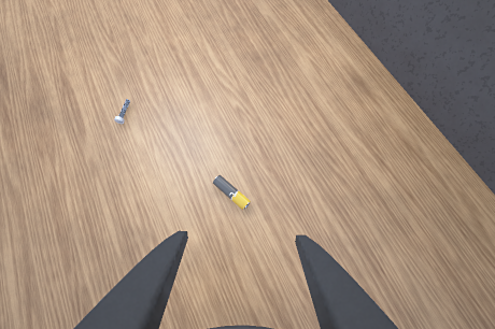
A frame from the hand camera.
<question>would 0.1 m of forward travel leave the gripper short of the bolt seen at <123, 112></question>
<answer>yep</answer>
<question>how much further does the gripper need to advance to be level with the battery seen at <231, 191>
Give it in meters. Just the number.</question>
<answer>0.098</answer>
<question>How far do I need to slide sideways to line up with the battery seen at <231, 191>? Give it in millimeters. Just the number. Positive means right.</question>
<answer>-13</answer>
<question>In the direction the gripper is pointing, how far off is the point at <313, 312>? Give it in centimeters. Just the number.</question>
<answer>2.4</answer>
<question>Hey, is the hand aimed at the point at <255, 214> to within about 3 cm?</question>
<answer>nope</answer>
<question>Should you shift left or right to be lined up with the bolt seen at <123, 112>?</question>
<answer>left</answer>
